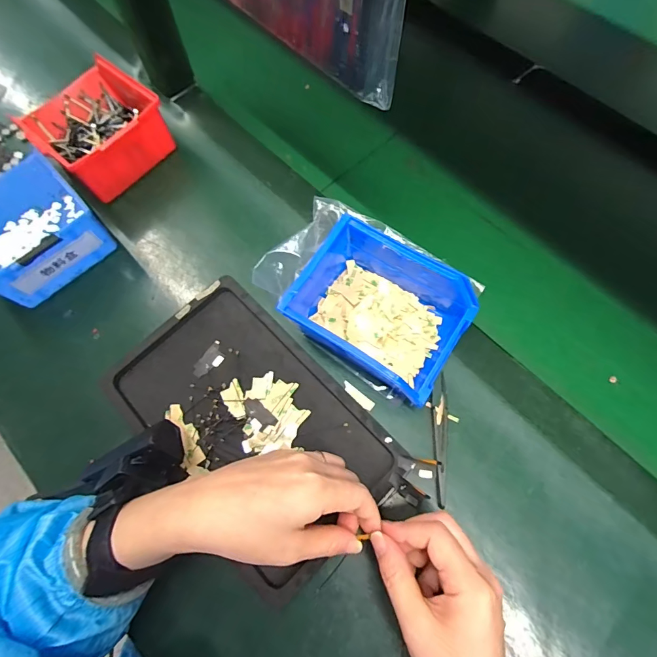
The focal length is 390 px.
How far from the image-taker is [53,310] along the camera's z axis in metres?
0.429

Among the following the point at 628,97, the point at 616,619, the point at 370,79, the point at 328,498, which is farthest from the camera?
the point at 628,97

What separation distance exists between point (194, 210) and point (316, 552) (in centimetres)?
37.4

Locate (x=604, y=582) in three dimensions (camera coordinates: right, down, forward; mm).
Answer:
(216, 199, 304)

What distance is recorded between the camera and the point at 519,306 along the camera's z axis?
391 millimetres

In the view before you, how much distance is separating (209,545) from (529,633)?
0.253 meters

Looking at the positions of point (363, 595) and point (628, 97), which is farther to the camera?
point (628, 97)

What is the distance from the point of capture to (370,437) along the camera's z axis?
33.0cm

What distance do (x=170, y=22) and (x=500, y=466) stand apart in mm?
586

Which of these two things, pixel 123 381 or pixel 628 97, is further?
pixel 628 97

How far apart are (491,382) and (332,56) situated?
29.5 cm

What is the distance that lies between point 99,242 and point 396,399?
0.359 meters

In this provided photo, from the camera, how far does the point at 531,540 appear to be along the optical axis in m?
0.314

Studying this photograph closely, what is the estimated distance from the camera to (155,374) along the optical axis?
372 millimetres

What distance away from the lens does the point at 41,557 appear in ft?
0.836

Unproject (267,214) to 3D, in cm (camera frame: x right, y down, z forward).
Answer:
(-6.8, -12.9, 43.6)

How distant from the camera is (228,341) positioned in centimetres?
37.2

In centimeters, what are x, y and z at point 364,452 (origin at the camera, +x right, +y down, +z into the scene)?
(3.0, 10.3, 32.3)

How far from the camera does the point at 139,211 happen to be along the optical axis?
1.522 feet

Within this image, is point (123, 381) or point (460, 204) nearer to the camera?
point (123, 381)

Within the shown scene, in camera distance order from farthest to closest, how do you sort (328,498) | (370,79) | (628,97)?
(628,97) → (370,79) → (328,498)

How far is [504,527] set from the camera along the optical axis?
1.045ft

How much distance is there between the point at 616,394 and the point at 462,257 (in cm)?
19.6
